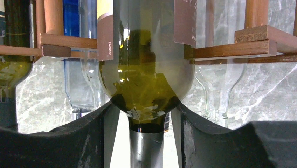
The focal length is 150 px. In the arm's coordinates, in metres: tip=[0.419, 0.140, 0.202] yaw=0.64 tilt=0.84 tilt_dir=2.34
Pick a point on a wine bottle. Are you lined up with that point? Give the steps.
Wine bottle: pixel (147, 70)
Going straight down, the gripper lands at: (145, 102)
Gap right in the picture ≈ 0.011 m
Gap up in the picture ≈ 0.029 m
Picture right, in the arm's axes = (cos(yaw), sin(yaw)) = (cos(0.64), sin(0.64)) = (0.802, 0.597)
Picture up, in the arm's axes = (-sin(yaw), cos(yaw)) = (-0.597, 0.802)
Move = gap right × picture right + gap up × picture up = 0.011 × (0.802, 0.597) + 0.029 × (-0.597, 0.802) = (-0.008, 0.030) m
New position = tip + move = (0.419, 0.140) + (-0.008, 0.030) = (0.411, 0.170) m
Distance to move = √((-0.008)² + 0.030²) = 0.031 m
Lined up (within 0.02 m)? 0.031 ≥ 0.02, so no
